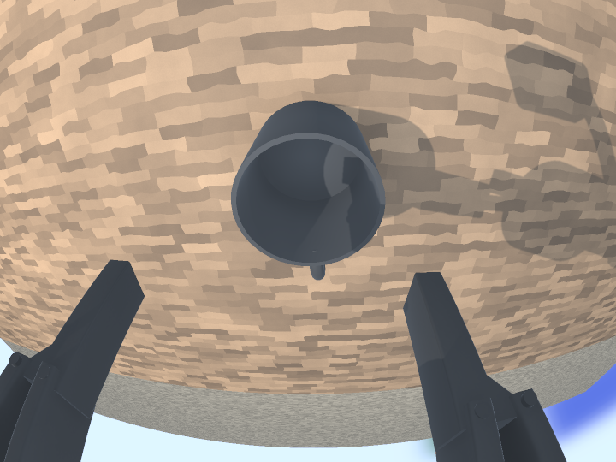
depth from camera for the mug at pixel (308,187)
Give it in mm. Close to 244 mm.
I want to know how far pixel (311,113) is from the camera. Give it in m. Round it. Somewhere near 0.17 m.
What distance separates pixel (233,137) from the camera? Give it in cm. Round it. That's 22 cm.
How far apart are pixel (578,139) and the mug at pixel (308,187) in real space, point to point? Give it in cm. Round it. Estimated: 27 cm.
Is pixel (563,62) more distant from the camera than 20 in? Nope
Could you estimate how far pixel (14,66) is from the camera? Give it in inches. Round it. I'd say 7 in.
